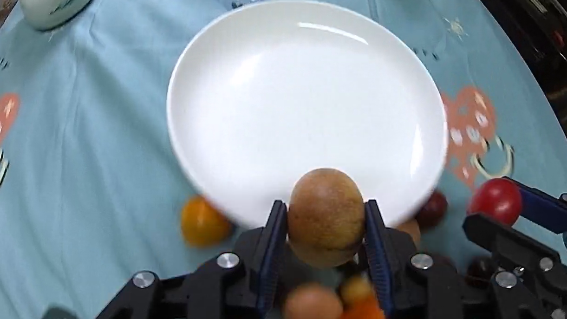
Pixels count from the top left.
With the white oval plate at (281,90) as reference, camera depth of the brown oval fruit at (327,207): closer.
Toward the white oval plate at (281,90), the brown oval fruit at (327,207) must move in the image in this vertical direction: up.
